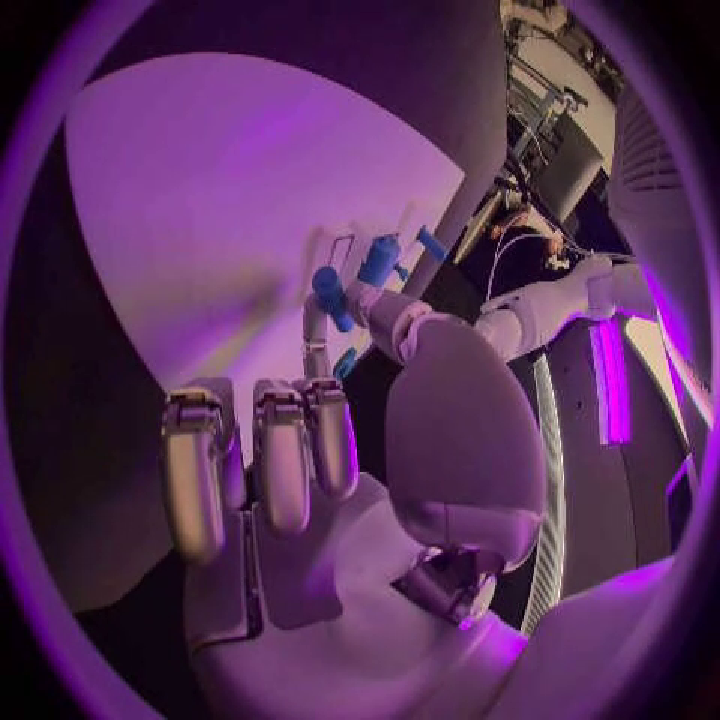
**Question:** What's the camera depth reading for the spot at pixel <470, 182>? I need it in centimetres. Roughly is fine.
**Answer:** 29 cm

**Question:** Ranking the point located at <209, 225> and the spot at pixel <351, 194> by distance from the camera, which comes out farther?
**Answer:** The spot at pixel <351, 194>

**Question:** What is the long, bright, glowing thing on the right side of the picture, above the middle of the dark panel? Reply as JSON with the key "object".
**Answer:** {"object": "purple light strip"}

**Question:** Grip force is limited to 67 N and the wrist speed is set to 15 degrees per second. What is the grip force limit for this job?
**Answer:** 67 N

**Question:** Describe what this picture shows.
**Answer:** Under purple light, a robot hand with metallic fingers is seen close up beside several small blue parts on a pale surface, with another robot arm or hand and some equipment behind it.

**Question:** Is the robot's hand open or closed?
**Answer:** It looks partly closed, with the thumb and a finger brought together near a blue part.

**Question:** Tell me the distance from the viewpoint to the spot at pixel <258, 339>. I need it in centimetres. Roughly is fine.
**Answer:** 13 cm

